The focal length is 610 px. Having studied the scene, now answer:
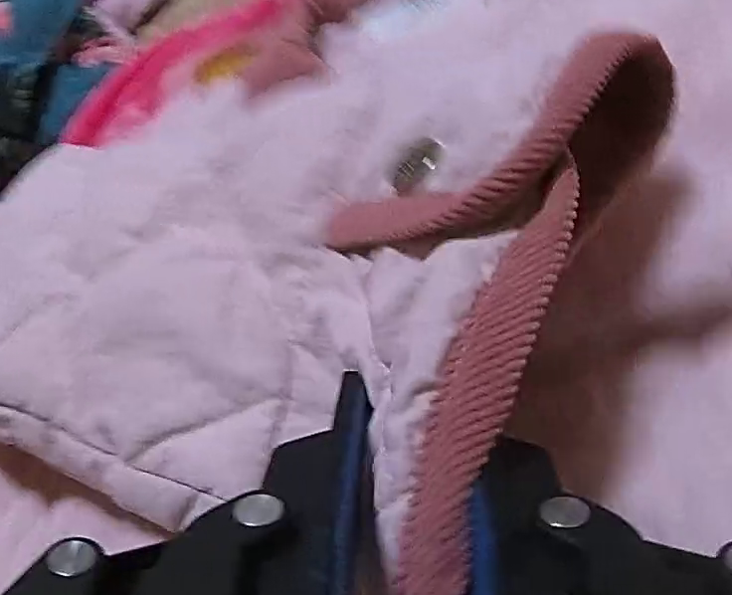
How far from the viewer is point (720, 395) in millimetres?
132

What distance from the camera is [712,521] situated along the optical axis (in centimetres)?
11.6

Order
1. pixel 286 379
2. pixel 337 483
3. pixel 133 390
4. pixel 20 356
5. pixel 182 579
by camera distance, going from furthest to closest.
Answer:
pixel 20 356 → pixel 133 390 → pixel 286 379 → pixel 337 483 → pixel 182 579

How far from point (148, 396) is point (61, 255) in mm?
99

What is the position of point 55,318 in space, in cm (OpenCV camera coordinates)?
(-11.7, 1.0, 20.9)

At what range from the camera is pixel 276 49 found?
14.34 inches

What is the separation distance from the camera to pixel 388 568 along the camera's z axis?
0.09 metres

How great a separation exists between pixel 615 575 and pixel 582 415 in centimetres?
9.0

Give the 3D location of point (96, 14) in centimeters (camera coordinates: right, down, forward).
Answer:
(-41.4, -41.4, 78.4)

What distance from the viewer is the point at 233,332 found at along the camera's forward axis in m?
0.17

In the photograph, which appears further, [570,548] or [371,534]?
[371,534]

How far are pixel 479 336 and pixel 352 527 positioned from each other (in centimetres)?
4.0

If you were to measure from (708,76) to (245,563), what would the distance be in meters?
0.18

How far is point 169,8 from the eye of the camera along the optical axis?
88.1 centimetres

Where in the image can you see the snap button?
[420, 163]

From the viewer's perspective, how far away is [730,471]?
4.75 inches

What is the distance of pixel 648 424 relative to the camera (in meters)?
0.14

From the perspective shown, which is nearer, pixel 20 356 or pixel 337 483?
pixel 337 483
